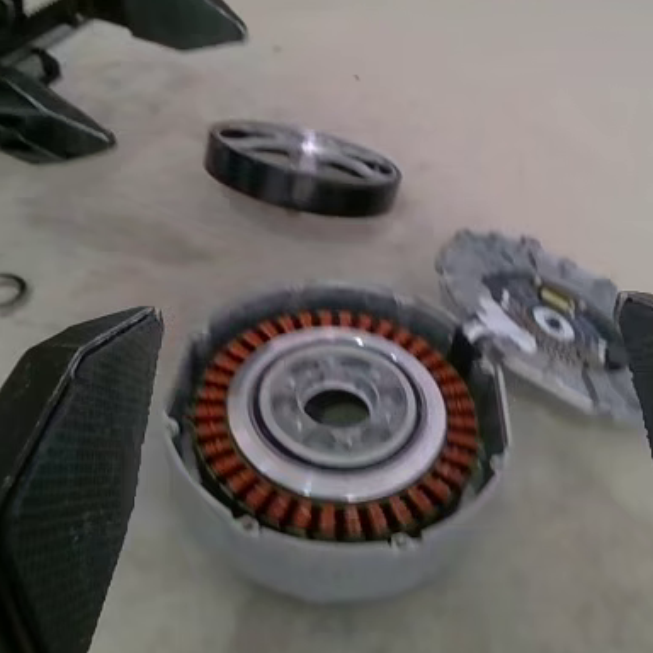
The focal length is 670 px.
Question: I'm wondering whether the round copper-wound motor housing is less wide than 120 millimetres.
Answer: Yep

